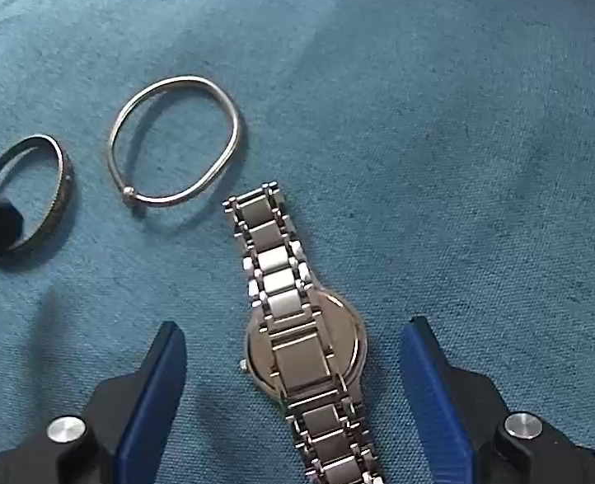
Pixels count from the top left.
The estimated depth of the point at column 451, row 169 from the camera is 13.5 cm.
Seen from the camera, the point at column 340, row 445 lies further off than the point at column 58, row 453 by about 4.5 cm.
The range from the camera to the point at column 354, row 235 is 13.6 cm.
